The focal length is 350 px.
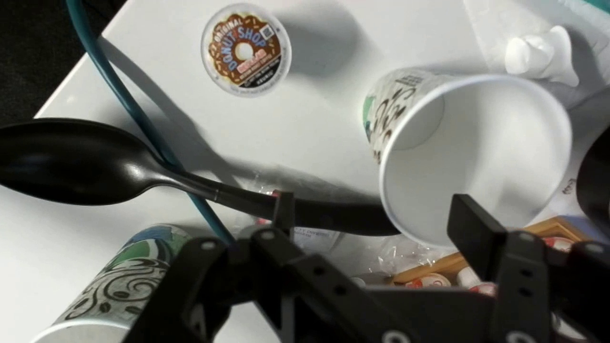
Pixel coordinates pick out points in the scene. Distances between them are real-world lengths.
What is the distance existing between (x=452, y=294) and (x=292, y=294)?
0.043m

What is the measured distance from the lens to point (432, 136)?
27.1 centimetres

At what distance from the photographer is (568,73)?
232 millimetres

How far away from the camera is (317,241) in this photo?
0.309m

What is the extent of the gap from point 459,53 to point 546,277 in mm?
201

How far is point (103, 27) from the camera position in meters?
1.020

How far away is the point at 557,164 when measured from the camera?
0.168 metres

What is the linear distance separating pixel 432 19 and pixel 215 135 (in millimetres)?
176

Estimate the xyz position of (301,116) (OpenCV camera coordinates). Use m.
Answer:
(-0.004, -0.043, 0.263)

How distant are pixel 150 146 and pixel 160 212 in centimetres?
6.4

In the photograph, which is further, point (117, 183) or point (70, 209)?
point (70, 209)

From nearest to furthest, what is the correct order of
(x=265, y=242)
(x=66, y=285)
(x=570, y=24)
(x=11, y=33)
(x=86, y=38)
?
(x=265, y=242) < (x=86, y=38) < (x=570, y=24) < (x=66, y=285) < (x=11, y=33)

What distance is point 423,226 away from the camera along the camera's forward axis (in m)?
0.185

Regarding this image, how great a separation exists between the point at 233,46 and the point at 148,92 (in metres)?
0.090

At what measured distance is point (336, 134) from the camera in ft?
0.892

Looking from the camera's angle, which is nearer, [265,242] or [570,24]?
[265,242]

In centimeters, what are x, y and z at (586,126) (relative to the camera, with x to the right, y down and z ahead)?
(22.6, -3.7, 28.3)

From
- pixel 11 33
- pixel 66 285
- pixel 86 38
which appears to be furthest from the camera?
pixel 11 33

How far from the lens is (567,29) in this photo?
0.248 meters

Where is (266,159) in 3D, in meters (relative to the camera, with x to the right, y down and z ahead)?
(-0.032, -0.011, 0.276)

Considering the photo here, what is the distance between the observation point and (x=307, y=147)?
0.275 meters

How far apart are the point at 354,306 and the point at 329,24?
0.205 m

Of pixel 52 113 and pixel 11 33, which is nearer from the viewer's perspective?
pixel 52 113
